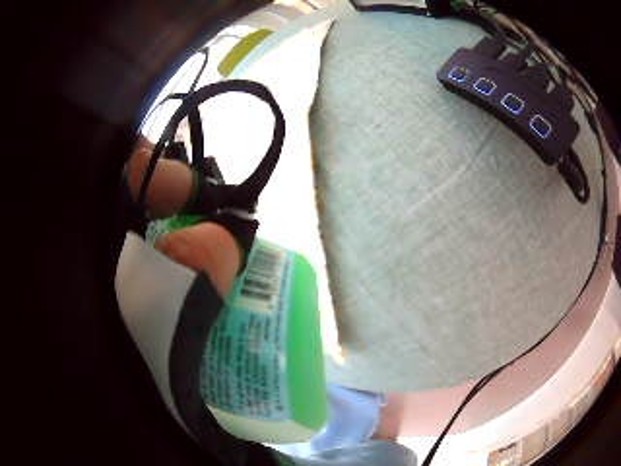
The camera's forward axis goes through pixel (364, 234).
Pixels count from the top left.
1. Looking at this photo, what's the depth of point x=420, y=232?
10.1 centimeters
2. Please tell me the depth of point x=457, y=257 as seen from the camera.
9.5 centimeters
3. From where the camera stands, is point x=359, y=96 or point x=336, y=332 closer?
point x=359, y=96
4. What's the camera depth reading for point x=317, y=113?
11.0 centimeters
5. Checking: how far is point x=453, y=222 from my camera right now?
9.2 centimeters
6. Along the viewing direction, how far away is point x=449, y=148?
8.3 centimeters
